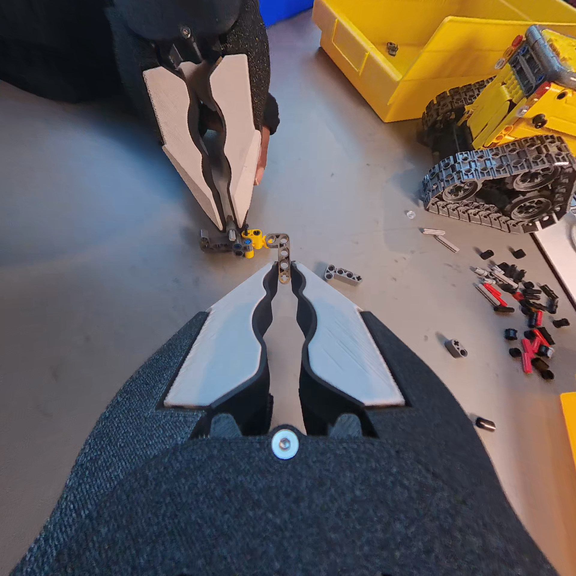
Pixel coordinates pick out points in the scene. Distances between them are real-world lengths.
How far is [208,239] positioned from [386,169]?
0.219 meters

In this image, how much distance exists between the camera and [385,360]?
75 mm

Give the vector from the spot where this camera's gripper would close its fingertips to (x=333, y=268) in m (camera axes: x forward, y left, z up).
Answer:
(0.046, -0.038, 0.002)

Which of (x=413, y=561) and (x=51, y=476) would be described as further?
(x=51, y=476)

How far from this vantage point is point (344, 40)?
0.307 metres

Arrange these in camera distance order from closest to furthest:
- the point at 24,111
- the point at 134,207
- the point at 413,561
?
the point at 413,561
the point at 134,207
the point at 24,111

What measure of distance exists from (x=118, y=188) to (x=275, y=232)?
0.136 meters

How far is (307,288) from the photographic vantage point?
0.358ft

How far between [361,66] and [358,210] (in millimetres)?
199

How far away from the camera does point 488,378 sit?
190 millimetres

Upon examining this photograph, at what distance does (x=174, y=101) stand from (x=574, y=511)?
0.372 m

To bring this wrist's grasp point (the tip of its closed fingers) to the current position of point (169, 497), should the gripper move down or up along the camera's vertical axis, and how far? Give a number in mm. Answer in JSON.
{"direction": "down", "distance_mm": 53}

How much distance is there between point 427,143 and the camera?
1.002 feet

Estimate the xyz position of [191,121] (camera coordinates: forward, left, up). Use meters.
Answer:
(0.161, 0.064, 0.111)

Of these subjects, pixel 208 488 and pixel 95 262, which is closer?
pixel 208 488

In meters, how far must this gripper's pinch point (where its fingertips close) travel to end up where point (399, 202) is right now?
0.175

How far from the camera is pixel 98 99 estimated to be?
0.791 ft

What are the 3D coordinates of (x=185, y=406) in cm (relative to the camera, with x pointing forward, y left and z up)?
(6.3, 2.7, -3.1)

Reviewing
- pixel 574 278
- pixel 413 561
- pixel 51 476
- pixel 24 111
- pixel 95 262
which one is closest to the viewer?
pixel 413 561

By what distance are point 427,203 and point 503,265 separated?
0.305 feet

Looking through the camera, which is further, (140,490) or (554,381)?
(554,381)

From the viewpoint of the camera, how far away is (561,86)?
0.584 feet

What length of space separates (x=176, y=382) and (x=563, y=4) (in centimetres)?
61.8

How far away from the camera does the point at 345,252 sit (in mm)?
217

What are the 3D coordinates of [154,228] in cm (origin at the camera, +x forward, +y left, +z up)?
(19.3, 10.7, 4.8)

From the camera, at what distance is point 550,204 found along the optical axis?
0.239m

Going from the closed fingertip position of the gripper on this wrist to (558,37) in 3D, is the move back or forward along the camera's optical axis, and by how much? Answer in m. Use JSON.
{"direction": "forward", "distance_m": 0.047}
